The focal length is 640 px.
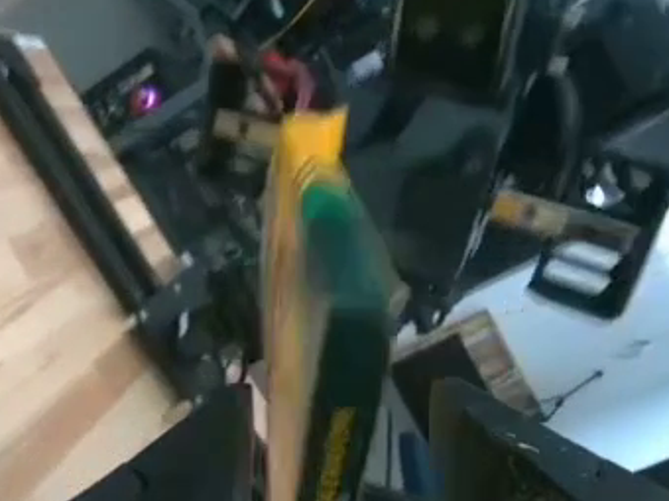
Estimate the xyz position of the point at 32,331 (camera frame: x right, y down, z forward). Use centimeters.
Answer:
(-25.6, 6.8, 51.9)

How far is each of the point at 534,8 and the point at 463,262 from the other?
0.331ft

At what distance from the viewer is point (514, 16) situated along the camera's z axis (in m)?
0.239

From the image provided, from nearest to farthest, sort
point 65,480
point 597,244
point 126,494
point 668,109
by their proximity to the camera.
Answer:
point 126,494 < point 597,244 < point 668,109 < point 65,480

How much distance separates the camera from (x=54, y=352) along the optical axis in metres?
0.531

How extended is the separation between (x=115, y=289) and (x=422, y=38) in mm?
509

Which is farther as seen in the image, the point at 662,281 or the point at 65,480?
the point at 662,281

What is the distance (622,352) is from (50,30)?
13.000ft

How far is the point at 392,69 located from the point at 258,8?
3.904 metres

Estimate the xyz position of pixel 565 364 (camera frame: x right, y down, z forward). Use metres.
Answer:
(1.588, 0.794, 4.467)

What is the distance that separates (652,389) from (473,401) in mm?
4873

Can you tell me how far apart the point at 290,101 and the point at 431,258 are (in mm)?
101

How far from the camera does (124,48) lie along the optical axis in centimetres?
342.3

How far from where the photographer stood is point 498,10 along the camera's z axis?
0.780 feet

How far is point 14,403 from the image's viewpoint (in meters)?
0.459

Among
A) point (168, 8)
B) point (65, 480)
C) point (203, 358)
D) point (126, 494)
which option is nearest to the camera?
point (126, 494)

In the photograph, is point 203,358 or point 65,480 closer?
point 65,480

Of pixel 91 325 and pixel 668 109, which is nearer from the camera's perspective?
pixel 668 109

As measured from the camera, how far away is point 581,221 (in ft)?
0.772

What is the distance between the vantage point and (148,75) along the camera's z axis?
243.6cm

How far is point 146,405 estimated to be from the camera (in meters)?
0.616

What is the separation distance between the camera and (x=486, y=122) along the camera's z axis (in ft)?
0.779

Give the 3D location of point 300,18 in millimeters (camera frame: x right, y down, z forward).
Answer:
(-209, -1340, 3785)
